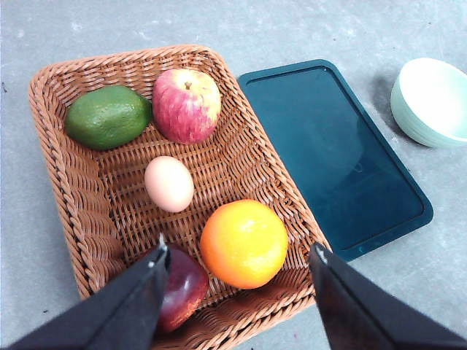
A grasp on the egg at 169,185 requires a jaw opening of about 54 mm.
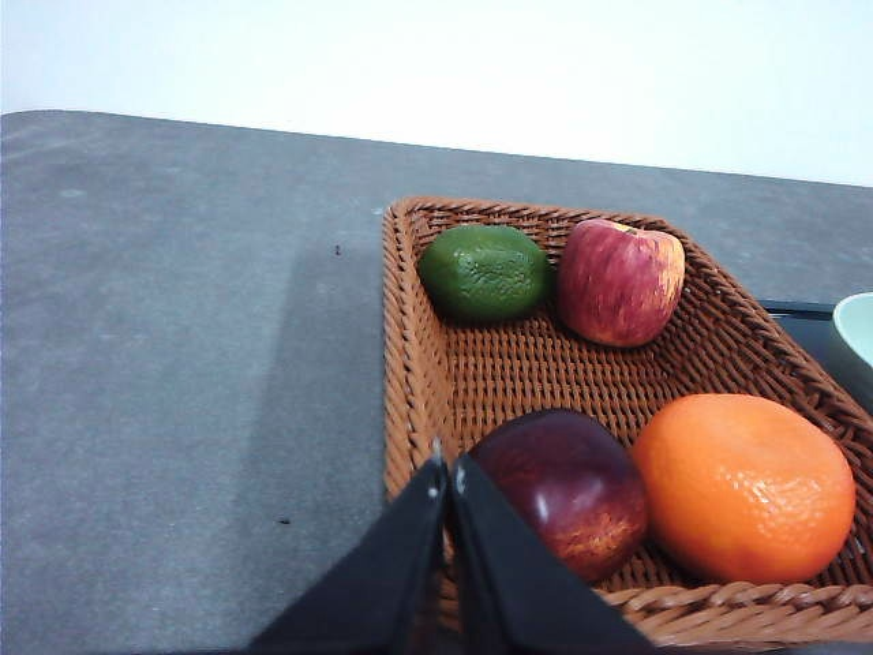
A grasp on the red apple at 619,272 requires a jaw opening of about 68 mm.
